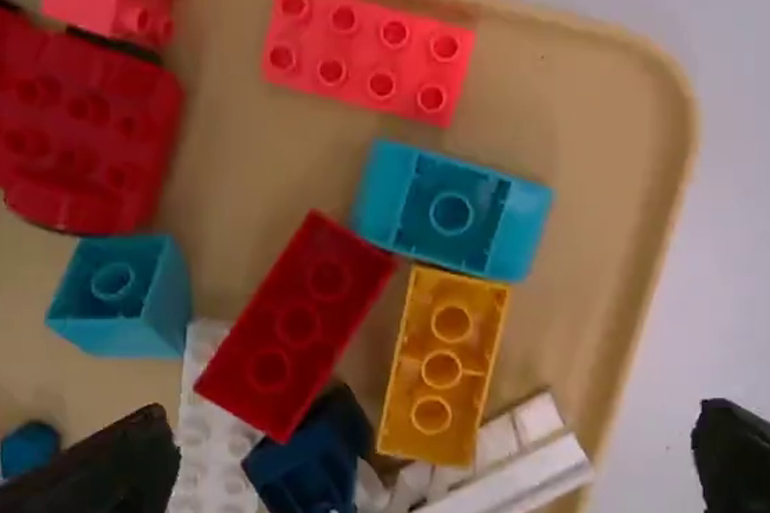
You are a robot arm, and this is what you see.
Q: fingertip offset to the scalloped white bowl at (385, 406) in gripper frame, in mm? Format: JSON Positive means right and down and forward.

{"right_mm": null, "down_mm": null, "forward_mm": null}

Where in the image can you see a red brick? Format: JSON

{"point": [369, 53]}

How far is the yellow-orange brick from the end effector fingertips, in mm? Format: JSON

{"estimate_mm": 84}

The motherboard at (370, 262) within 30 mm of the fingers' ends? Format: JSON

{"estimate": null}

